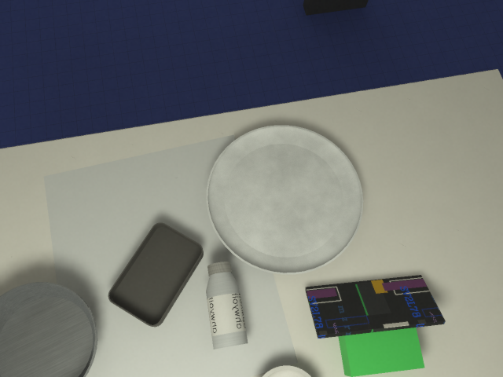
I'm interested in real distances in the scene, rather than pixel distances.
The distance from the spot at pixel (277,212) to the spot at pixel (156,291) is 0.193 meters.
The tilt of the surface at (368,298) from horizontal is 31 degrees.
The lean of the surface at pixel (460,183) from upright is 90 degrees.
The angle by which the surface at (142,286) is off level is 0 degrees.
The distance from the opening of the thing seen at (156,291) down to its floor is 0.017 meters.
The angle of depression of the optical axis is 70 degrees.
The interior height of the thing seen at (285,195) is 0.012 meters.
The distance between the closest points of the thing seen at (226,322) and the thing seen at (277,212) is 0.012 meters.
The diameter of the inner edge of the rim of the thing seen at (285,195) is 0.214 meters.
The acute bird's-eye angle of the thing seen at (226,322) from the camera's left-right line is 80 degrees.
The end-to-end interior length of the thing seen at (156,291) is 0.115 meters.
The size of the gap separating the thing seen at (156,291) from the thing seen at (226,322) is 0.014 meters.
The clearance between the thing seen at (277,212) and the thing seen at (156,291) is 0.025 meters.
